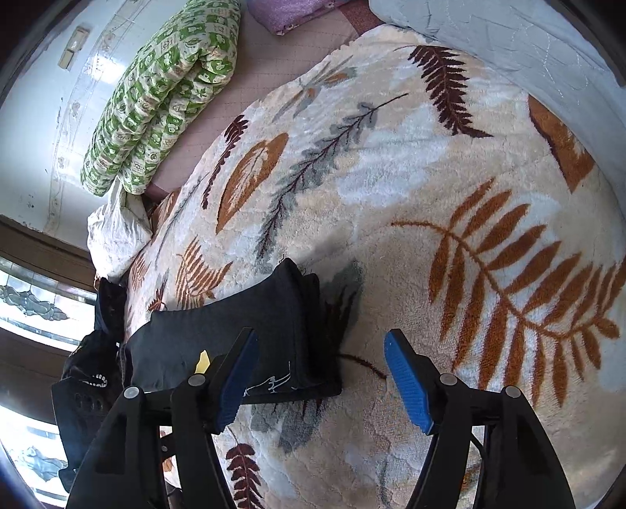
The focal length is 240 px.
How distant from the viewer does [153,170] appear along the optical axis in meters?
0.463

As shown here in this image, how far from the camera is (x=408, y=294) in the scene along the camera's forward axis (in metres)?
0.150

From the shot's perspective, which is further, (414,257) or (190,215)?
(190,215)

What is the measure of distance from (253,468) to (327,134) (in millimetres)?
370

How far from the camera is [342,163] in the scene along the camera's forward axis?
219 mm

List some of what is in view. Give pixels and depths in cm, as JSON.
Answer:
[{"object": "green patterned quilt", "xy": [164, 94], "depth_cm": 27.5}, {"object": "white bag", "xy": [114, 231], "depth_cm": 51.6}, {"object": "pants", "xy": [274, 320], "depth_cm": 19.2}]

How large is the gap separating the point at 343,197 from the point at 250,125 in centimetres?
33.2

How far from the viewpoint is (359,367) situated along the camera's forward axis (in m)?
0.153

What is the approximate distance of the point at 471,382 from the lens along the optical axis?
0.106m

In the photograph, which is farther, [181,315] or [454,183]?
[181,315]

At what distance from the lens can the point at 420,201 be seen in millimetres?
162

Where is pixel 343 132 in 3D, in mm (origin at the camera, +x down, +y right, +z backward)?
(-149, 27, -233)

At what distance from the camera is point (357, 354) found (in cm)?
15.8

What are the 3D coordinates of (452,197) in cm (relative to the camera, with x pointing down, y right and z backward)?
(-5.1, 9.5, -14.7)

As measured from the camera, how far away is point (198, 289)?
0.318 m

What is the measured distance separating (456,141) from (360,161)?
9.1cm

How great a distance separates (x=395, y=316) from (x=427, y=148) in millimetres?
139

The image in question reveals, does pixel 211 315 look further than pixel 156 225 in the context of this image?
No
